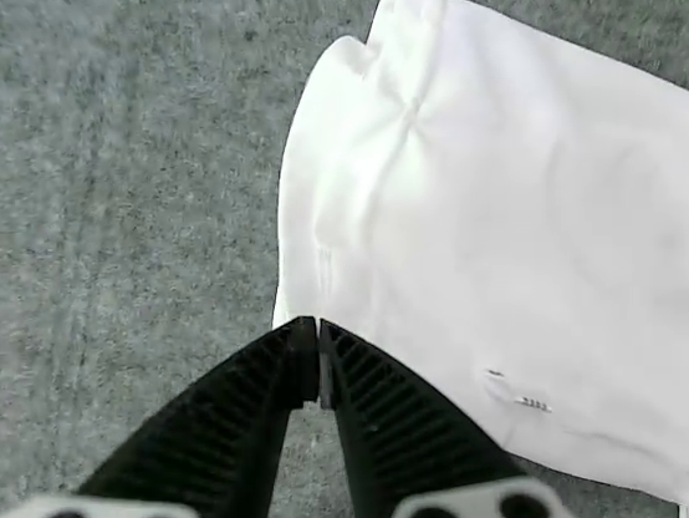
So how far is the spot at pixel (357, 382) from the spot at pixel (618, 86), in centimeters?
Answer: 16.3 cm
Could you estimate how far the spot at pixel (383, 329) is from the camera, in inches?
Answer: 8.2 in
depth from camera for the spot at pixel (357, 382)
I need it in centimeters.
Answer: 10.8 cm
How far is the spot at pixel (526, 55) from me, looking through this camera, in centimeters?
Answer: 20.0 cm
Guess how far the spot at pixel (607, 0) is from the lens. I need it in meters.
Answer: 0.215 m
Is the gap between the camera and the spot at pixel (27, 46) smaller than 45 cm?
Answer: Yep
